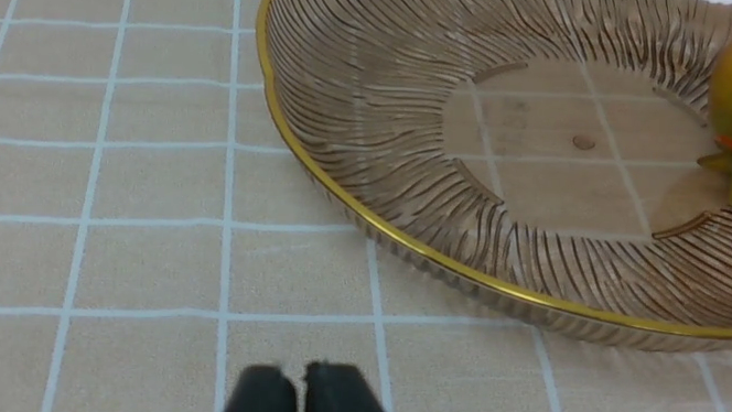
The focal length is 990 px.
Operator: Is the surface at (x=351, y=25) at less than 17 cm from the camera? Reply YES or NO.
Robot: NO
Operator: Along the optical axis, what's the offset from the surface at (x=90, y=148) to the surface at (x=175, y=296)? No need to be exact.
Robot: roughly -5 cm
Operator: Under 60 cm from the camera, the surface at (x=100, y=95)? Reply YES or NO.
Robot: YES
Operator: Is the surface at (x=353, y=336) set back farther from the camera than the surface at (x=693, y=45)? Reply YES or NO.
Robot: NO
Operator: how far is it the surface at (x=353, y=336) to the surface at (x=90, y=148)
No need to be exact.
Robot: roughly 12 cm
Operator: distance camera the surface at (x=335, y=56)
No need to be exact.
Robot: roughly 37 cm
